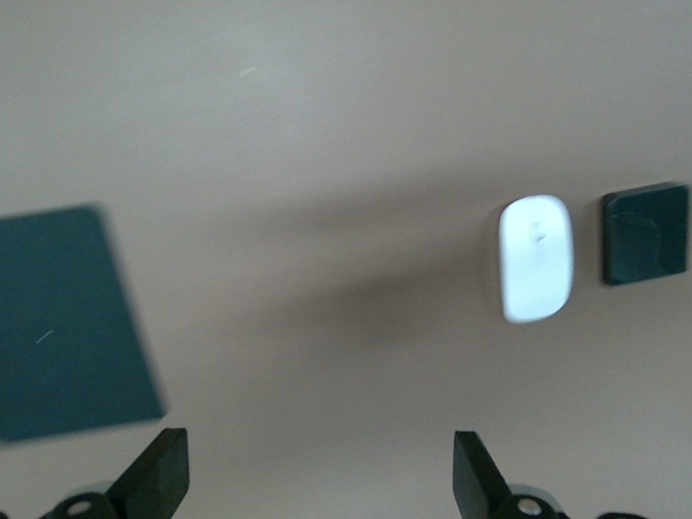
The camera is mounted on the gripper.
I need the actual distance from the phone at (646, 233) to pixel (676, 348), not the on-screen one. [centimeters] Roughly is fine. A string stretched from the phone at (646, 233) to pixel (676, 348) would measure 14 cm.
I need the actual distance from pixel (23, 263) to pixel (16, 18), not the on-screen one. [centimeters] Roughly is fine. A string stretched from pixel (23, 263) to pixel (16, 18) would measure 19 cm.
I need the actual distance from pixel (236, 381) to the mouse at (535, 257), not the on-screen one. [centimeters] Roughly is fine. A string stretched from pixel (236, 381) to the mouse at (535, 257) would measure 30 cm.
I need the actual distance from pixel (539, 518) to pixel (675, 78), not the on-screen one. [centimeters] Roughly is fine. A string stretched from pixel (539, 518) to pixel (675, 78) would measure 42 cm.
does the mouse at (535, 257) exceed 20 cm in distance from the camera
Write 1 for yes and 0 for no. 1
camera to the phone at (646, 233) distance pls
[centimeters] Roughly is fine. The camera sees the phone at (646, 233) at a depth of 40 cm.
